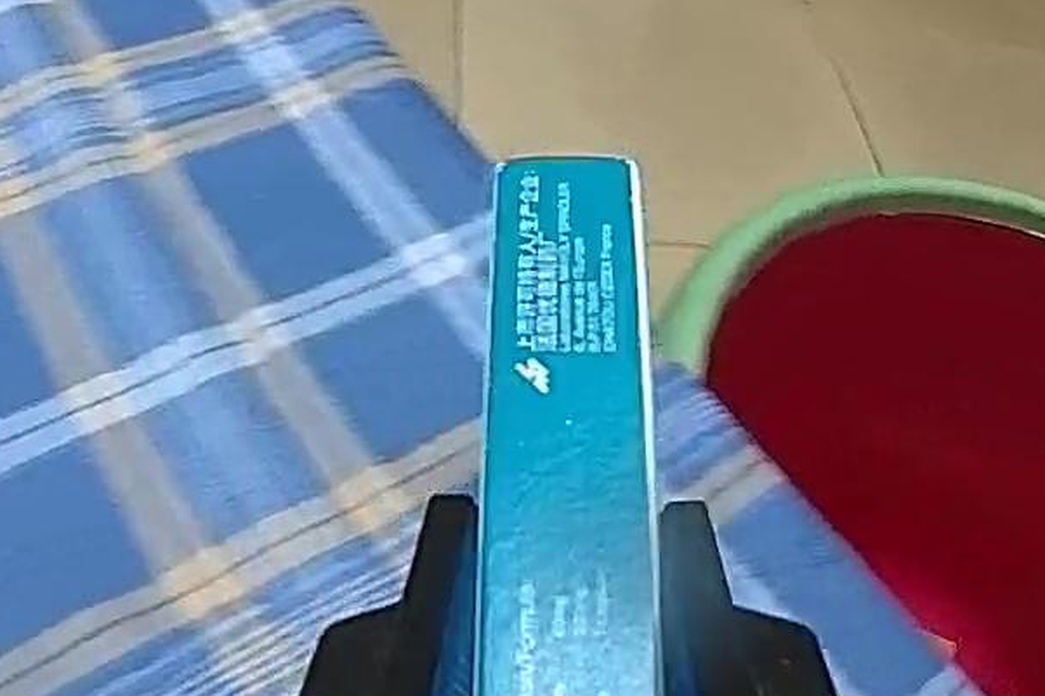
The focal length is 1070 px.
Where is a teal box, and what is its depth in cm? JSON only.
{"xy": [570, 514], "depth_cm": 10.8}
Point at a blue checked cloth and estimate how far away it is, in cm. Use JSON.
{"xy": [77, 247], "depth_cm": 23.2}
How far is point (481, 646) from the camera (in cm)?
10.0
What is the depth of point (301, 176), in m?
0.263
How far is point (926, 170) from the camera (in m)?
1.286
